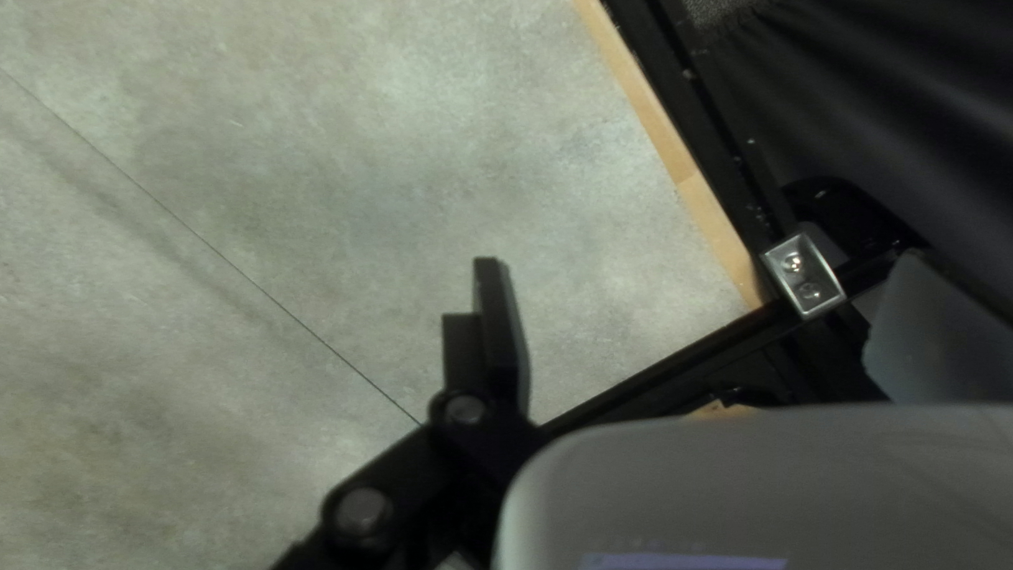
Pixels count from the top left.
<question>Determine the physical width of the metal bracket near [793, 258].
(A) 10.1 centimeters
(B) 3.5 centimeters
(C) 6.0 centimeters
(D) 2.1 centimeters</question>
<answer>(D) 2.1 centimeters</answer>
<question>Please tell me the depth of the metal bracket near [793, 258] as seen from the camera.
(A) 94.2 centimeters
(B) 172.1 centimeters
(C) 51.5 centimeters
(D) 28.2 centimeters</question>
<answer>(D) 28.2 centimeters</answer>
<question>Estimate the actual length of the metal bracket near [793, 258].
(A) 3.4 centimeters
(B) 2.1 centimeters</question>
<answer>(A) 3.4 centimeters</answer>
